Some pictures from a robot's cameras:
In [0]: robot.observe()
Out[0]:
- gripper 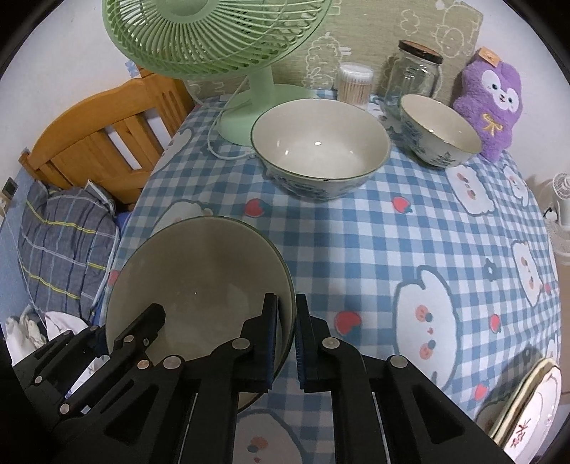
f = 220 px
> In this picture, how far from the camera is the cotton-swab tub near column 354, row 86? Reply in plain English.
In camera coordinates, the cotton-swab tub near column 354, row 86 has a depth of 259 mm.
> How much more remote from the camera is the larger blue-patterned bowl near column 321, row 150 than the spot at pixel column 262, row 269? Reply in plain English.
The front-to-back separation from the spot at pixel column 262, row 269 back to the larger blue-patterned bowl near column 321, row 150 is 89 mm.
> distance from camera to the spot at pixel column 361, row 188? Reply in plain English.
The photo places the spot at pixel column 361, row 188 at a depth of 230 mm.
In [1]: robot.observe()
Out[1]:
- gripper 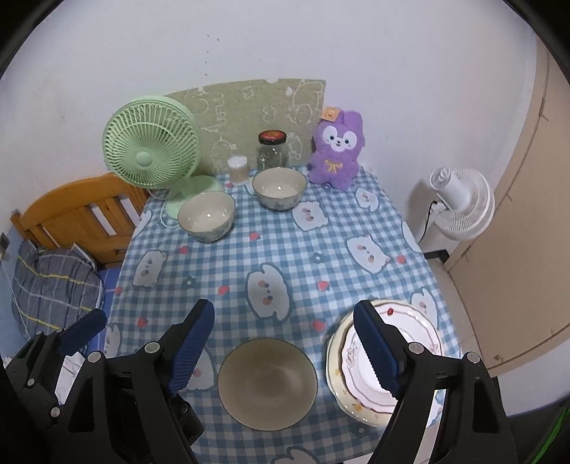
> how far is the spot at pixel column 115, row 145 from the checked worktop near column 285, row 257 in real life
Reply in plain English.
The direct distance between the checked worktop near column 285, row 257 and the spot at pixel column 115, row 145 works out to 408 mm.
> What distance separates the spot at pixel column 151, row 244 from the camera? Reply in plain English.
The photo places the spot at pixel column 151, row 244 at a depth of 466 mm.
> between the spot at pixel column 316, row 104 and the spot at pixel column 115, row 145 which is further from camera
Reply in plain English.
Checking the spot at pixel column 316, row 104 against the spot at pixel column 115, row 145, the farther from the camera turns out to be the spot at pixel column 316, row 104.
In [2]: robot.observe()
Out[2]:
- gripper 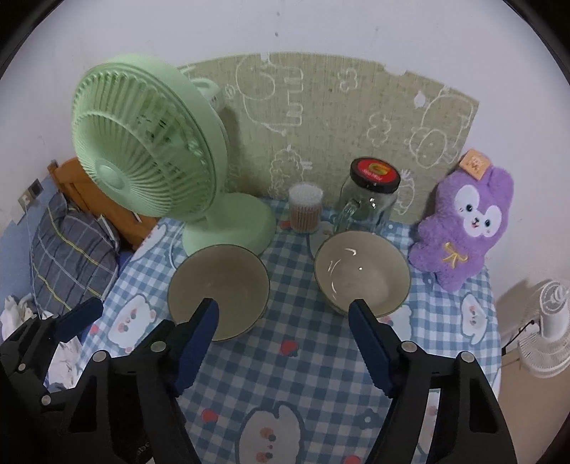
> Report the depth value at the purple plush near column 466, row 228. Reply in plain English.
Measured from the camera, the purple plush near column 466, row 228 is 233 mm away.
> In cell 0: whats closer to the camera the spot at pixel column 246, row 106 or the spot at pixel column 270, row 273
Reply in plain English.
Of the spot at pixel column 246, row 106 and the spot at pixel column 270, row 273, the camera is closer to the spot at pixel column 270, row 273.
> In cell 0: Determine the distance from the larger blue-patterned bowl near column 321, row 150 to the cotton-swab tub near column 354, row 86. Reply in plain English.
The straight-line distance between the larger blue-patterned bowl near column 321, row 150 and the cotton-swab tub near column 354, row 86 is 161 mm.
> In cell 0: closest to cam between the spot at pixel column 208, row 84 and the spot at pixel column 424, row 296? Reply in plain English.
Measured from the camera, the closer of the spot at pixel column 208, row 84 and the spot at pixel column 424, row 296 is the spot at pixel column 424, row 296.
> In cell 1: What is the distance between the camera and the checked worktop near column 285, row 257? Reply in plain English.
The camera sees the checked worktop near column 285, row 257 at a depth of 445 mm.
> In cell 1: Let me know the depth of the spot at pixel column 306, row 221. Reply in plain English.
The range from the camera to the spot at pixel column 306, row 221 is 505 mm.
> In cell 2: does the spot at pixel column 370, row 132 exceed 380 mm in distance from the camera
nope
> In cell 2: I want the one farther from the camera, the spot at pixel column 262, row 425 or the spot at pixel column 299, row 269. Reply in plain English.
Between the spot at pixel column 262, row 425 and the spot at pixel column 299, row 269, the one lying at greater depth is the spot at pixel column 299, row 269.
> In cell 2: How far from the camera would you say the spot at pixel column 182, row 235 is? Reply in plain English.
The distance between the lens and the spot at pixel column 182, row 235 is 386 mm.
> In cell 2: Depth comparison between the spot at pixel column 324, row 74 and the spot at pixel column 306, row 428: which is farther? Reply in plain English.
Between the spot at pixel column 324, row 74 and the spot at pixel column 306, row 428, the object deeper in the scene is the spot at pixel column 324, row 74.
